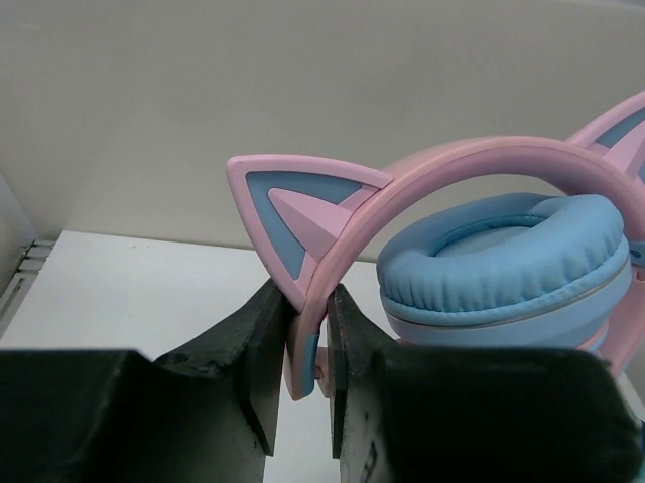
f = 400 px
How far off is the ear cup at (504, 256) from whoever took this picture? Use a full sentence. Answer: The camera sees the ear cup at (504, 256) at a depth of 12.1 cm.
From the camera's point of view, is point (35, 190) or the cat ear at (292, 205) farther away? Use a full sentence. Answer: Ranking the cat ear at (292, 205) and point (35, 190) by depth, the farther comes out as point (35, 190).
Is point (495, 144) nearer than 20 cm to the camera or not? Answer yes or no. Answer: yes
Find the distance between point (360, 188) and the camera. Use a full sentence. Answer: From where the picture was taken, point (360, 188) is about 12.3 cm away.
Of point (367, 196) and point (154, 50), which sits deeper in the scene? Use a full sentence. Answer: Depth comparison of point (367, 196) and point (154, 50): the farther is point (154, 50).
